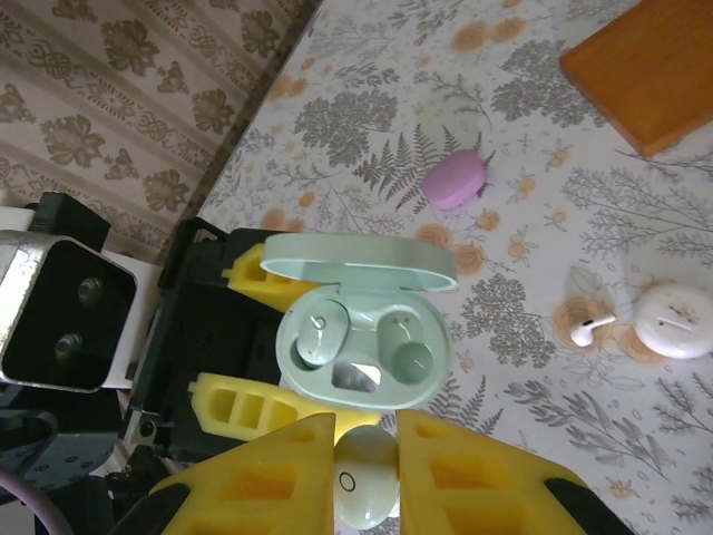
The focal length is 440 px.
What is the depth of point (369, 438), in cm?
9.3
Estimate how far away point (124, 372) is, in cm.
17.1
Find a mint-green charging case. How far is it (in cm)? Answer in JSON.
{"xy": [362, 334], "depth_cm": 14.2}
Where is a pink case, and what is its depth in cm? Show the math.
Position in the image: (455, 178)
Endpoints: (426, 198), (482, 162)
Span in the image = √((482 − 426)² + (198 − 162)²) = 67 px
Real span ≈ 5.8 cm
Distance from the camera = focal length × real span ÷ span in the image = 440 × 5.8 ÷ 67 = 38.1 cm
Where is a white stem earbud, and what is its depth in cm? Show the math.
Position in the image: (591, 326)
Endpoints: (575, 343), (601, 316)
Span in the image = √((601 − 575)² + (343 − 316)²) = 37 px
Real span ≈ 2.7 cm
Distance from the camera = focal length × real span ÷ span in the image = 440 × 2.7 ÷ 37 = 32.1 cm
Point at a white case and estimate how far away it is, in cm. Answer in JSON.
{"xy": [674, 323], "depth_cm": 27.4}
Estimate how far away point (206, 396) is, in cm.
15.0
